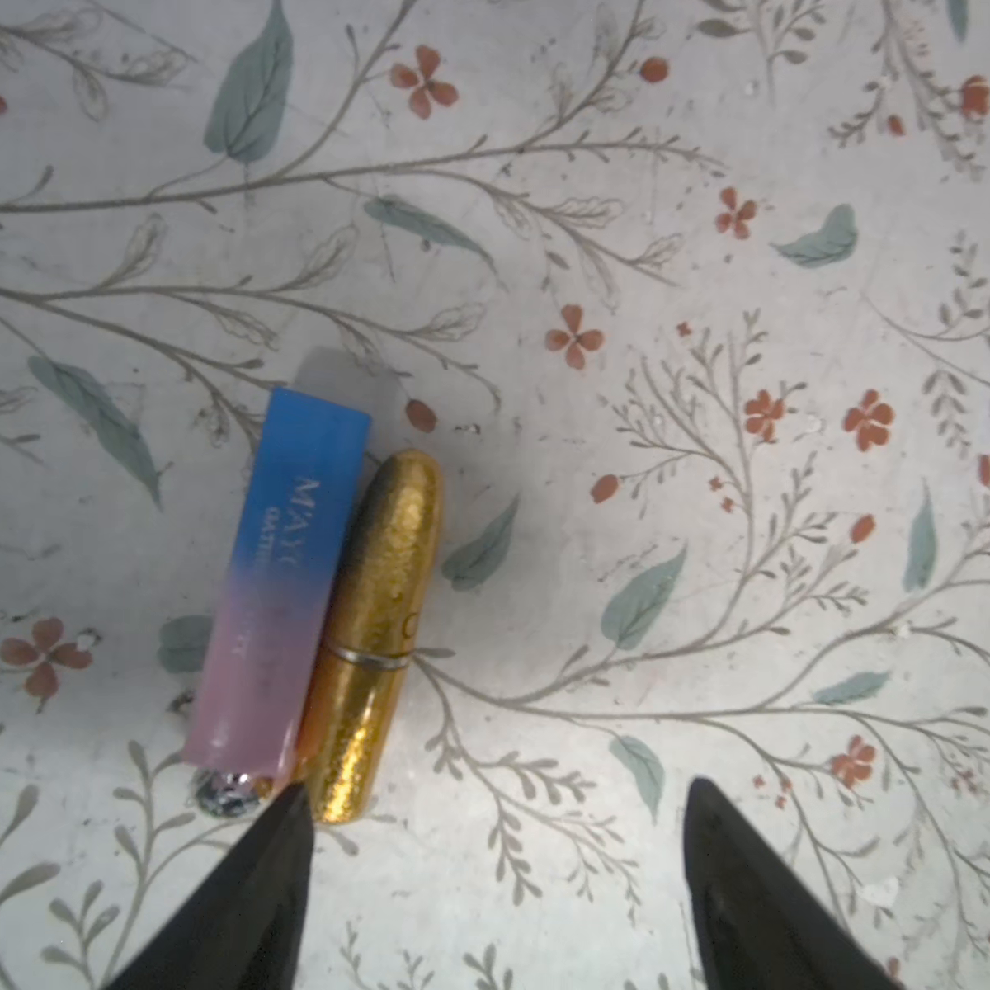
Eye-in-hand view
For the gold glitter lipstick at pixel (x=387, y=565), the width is 2 cm.
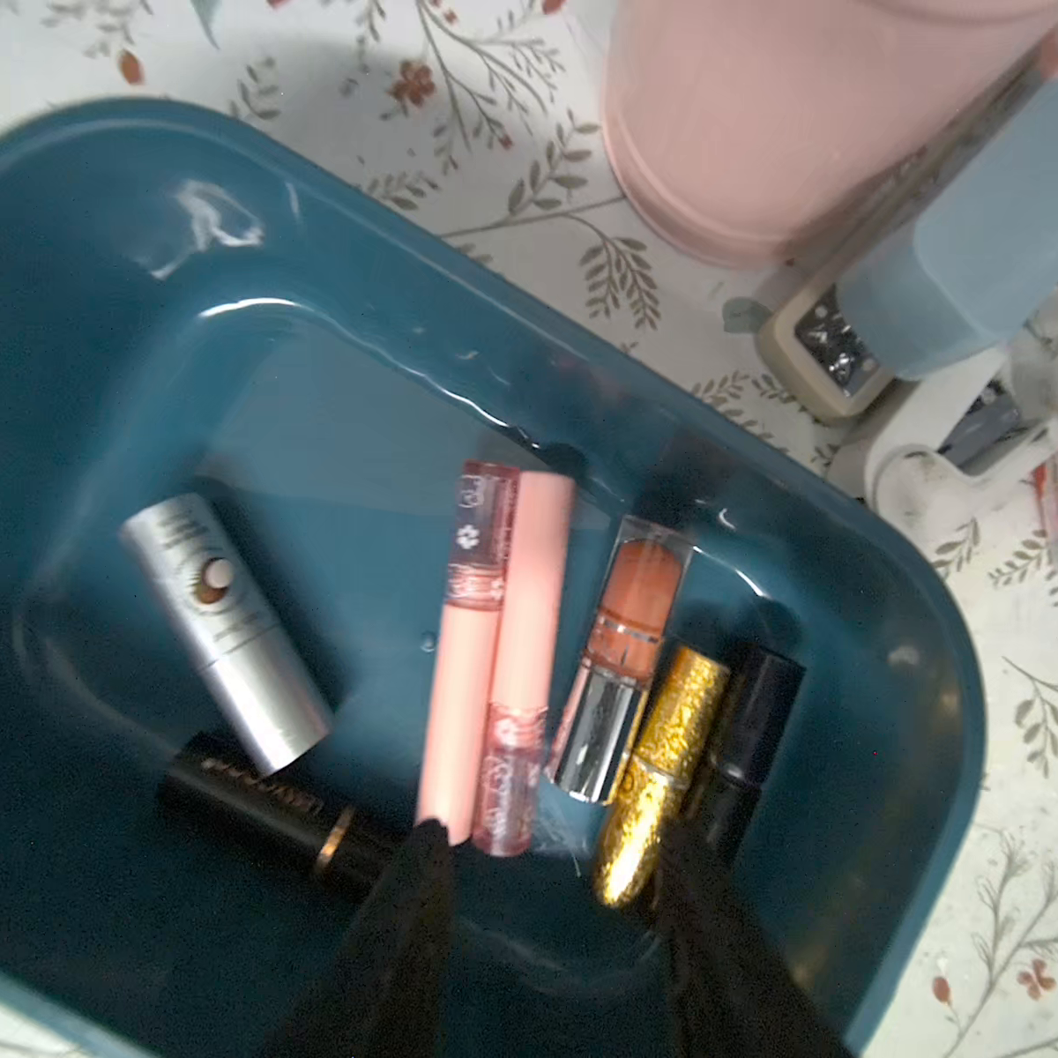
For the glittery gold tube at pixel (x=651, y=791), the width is 2 cm.
